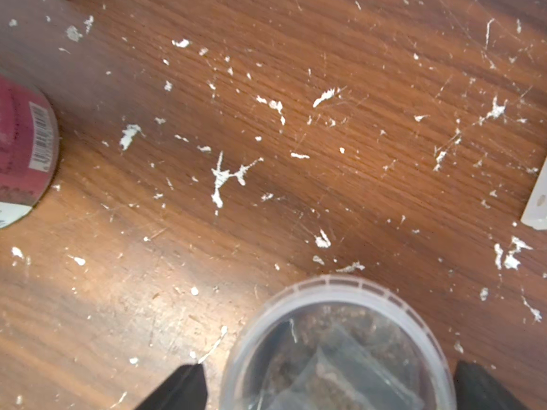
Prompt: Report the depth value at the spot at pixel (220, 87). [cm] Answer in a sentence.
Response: The spot at pixel (220, 87) appears at a camera distance of 18.5 cm.

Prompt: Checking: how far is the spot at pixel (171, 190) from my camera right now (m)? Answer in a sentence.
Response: The estimated depth of the spot at pixel (171, 190) from the camera is 0.183 m.

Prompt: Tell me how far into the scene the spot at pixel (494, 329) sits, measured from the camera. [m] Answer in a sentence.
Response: Seen from the camera, the spot at pixel (494, 329) lies at a depth of 0.141 m.

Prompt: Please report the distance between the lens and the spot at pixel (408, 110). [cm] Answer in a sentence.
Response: The spot at pixel (408, 110) appears at a camera distance of 16.2 cm.

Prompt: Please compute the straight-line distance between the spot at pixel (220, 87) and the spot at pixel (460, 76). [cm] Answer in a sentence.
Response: Measured in 3D, the distance from the spot at pixel (220, 87) to the spot at pixel (460, 76) is 13.2 cm.

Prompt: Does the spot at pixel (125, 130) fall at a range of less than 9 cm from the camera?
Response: no

